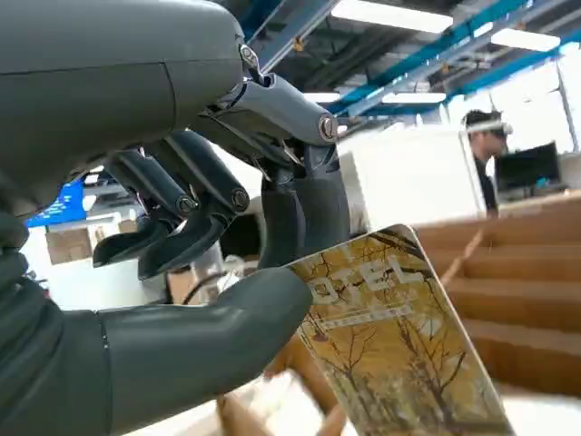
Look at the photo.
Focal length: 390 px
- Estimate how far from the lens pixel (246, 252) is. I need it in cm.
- around 107.1 cm
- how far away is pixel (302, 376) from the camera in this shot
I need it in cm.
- around 22.9 cm
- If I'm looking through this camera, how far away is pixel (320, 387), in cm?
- around 21.5 cm
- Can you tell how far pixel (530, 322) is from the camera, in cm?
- around 16.0 cm
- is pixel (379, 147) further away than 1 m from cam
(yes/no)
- no
